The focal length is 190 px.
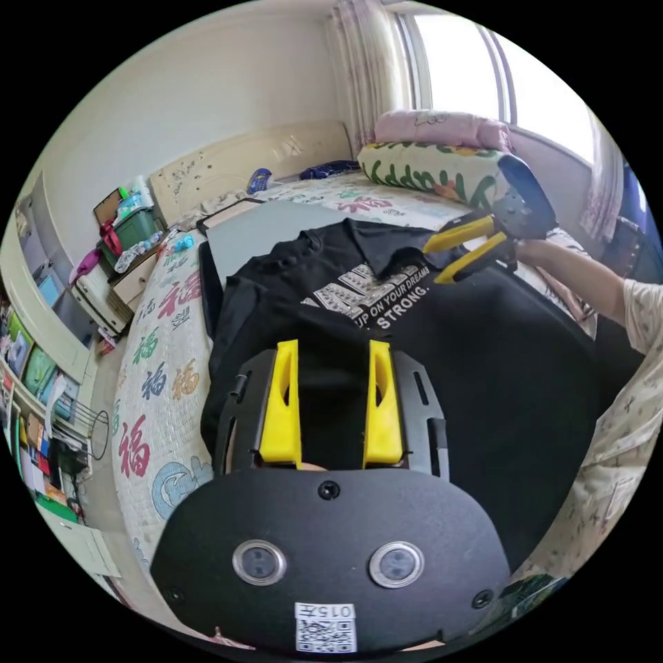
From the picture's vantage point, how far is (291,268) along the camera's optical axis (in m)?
0.550

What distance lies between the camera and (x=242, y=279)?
1.751ft

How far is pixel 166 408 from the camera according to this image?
31.9 cm

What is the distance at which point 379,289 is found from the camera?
0.444 m

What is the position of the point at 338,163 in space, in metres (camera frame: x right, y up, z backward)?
(0.059, 2.400, -2.016)

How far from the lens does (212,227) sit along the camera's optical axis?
1.215 metres

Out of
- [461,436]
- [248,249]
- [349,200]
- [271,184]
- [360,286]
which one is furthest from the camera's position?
[271,184]

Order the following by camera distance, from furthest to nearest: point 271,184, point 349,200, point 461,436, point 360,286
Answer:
point 271,184 → point 349,200 → point 360,286 → point 461,436

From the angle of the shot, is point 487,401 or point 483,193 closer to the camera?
point 487,401

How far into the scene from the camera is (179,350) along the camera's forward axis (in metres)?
0.423

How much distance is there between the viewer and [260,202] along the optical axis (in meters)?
1.416

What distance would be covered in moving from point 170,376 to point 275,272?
410 millimetres

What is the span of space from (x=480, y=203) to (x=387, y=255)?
98.5cm

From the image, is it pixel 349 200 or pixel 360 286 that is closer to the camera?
pixel 360 286

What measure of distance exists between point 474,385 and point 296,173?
3088 millimetres

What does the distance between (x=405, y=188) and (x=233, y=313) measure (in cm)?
156.4

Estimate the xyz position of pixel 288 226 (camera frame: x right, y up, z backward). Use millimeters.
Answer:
(-213, 525, -813)

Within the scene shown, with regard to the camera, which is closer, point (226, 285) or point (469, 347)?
point (469, 347)

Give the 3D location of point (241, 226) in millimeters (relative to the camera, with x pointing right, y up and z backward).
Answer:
(-567, 685, -998)

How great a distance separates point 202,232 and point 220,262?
950 millimetres

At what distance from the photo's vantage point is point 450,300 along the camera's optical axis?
0.401 m

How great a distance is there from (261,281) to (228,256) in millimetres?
350

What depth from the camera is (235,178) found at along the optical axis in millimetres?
1733
